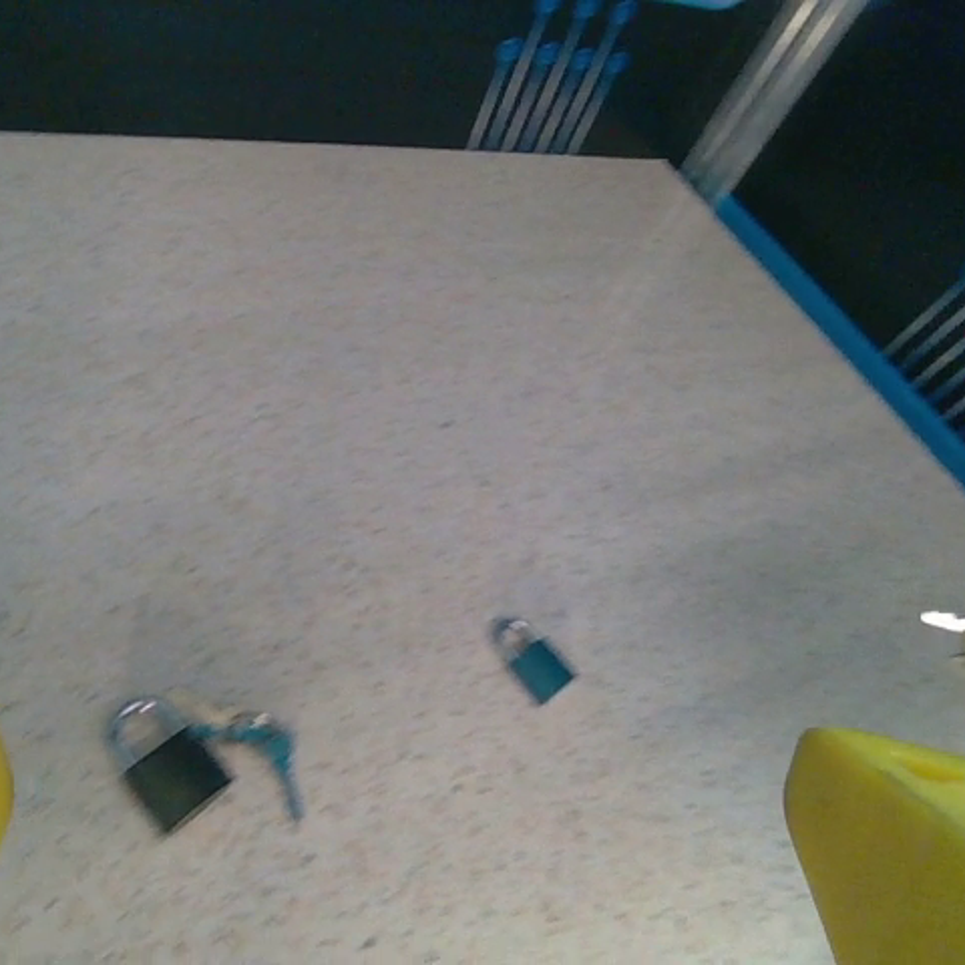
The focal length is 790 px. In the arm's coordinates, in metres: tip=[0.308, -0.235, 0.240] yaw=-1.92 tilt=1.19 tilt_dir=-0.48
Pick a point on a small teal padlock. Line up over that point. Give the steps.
Small teal padlock: pixel (529, 654)
Spot straight below the gripper: below the image
Offset right in the image: about 0.136 m
Offset up in the image: about 0.143 m
Image right, in the arm's axes = (cos(yaw), sin(yaw)) = (cos(-1.92), sin(-1.92)) = (-0.342, -0.940)
Image up, in the arm's axes = (-sin(yaw), cos(yaw)) = (0.940, -0.342)
Move = offset right * image right + offset up * image up = 0.136 * (-0.342, -0.940) + 0.143 * (0.940, -0.342) = (0.088, -0.177) m
Goal = tip + move = (0.308, -0.235) + (0.088, -0.177) = (0.396, -0.412) m
Distance to move = sqrt(0.088^2 + (-0.177)^2) = 0.198 m
Lined up before the move (within 0.02 m)? 0.198 >= 0.02, so no
